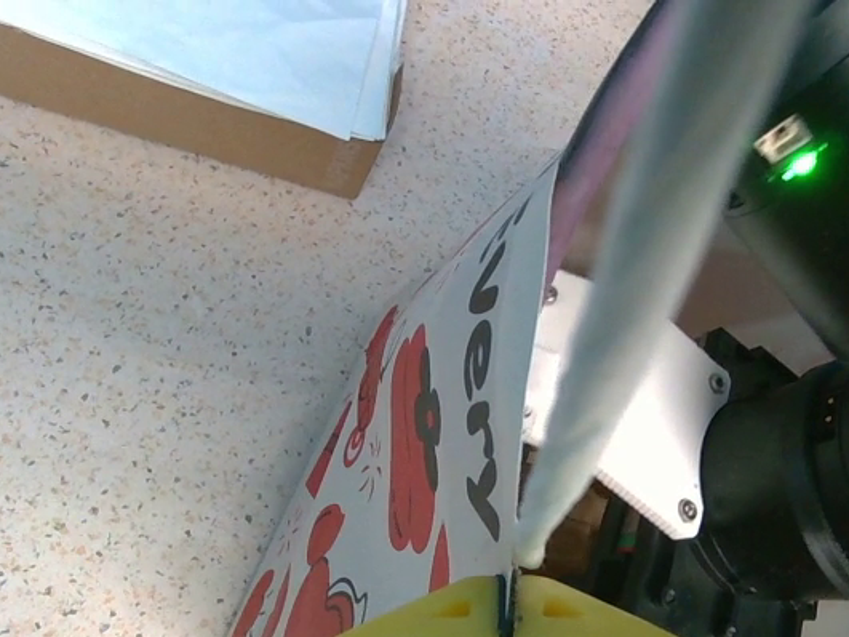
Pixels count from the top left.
Tell me how far the end effector's fingertips are from the tan box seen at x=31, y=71. Answer in mm. Tell me briefly.
Answer:
Distance from the fingertips to the tan box: 345 mm.
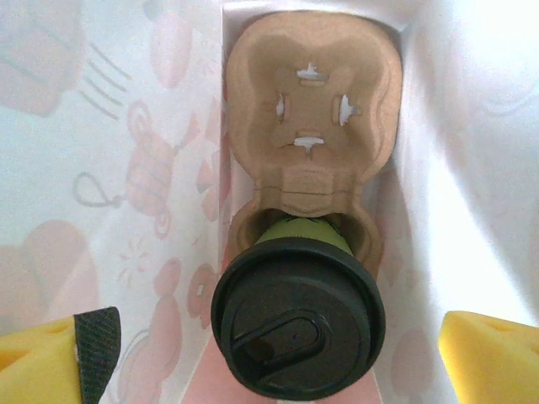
Tell me how far the end effector's fingertips are from the dark round lid. Answer in mm. Reply in plain English.
Answer:
Distance from the fingertips to the dark round lid: 60 mm.
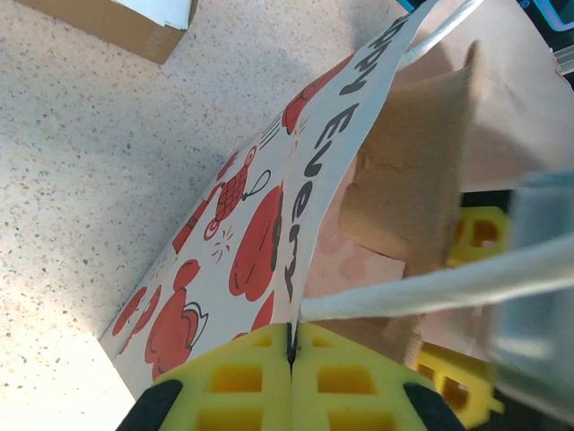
Tell me how far the end effector's fingertips are from the tan box seen at x=104, y=18. Answer in mm. Reply in plain English.
Answer:
Distance from the fingertips to the tan box seen at x=104, y=18: 305 mm.
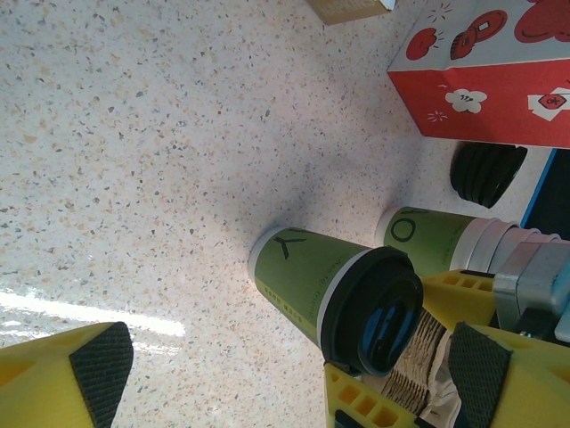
Tell me how far the end effector's fingertips are from the black plastic lid seen at x=372, y=312. Answer in mm. Reply in plain English.
Answer:
Distance from the fingertips to the black plastic lid seen at x=372, y=312: 119 mm.
